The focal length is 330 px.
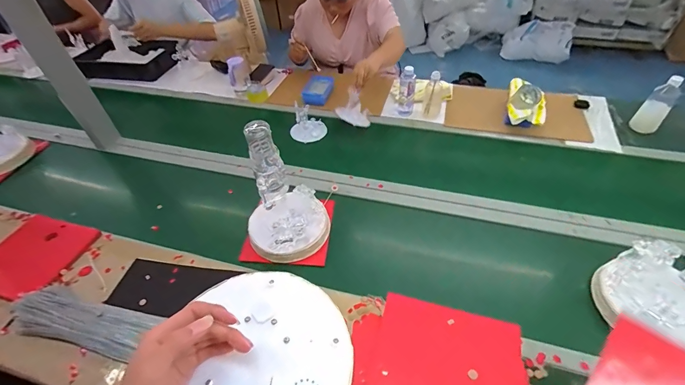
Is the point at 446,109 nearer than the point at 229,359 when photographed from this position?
No

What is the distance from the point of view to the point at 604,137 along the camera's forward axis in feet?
3.612

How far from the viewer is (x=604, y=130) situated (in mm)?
1117

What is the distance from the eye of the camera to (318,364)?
34.7cm

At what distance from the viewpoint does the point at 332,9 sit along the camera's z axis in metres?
1.284

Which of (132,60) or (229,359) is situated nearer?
(229,359)

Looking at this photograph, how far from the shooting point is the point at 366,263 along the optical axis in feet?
3.281

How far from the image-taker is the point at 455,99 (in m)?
1.300

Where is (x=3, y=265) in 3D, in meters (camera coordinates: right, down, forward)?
(-0.893, 0.193, 0.870)

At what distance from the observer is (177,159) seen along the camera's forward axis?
45.43 inches

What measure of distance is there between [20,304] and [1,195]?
74.5cm

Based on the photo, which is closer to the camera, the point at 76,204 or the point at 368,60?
the point at 368,60

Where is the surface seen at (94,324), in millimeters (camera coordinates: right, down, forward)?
(-527, 282, 700)

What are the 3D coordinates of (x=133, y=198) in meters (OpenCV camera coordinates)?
(-0.859, 0.026, 1.357)

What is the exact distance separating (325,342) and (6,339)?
0.824 meters

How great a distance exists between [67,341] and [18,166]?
2.842 feet

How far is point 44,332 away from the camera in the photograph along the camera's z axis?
0.720 meters

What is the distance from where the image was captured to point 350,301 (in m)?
0.739

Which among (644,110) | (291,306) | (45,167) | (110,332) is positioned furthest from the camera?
(45,167)

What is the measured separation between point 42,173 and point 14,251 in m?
0.475

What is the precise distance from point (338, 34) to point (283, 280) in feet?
4.141

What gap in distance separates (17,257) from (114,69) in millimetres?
1096

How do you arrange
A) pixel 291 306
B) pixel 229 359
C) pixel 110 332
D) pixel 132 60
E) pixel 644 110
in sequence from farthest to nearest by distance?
1. pixel 132 60
2. pixel 644 110
3. pixel 110 332
4. pixel 291 306
5. pixel 229 359
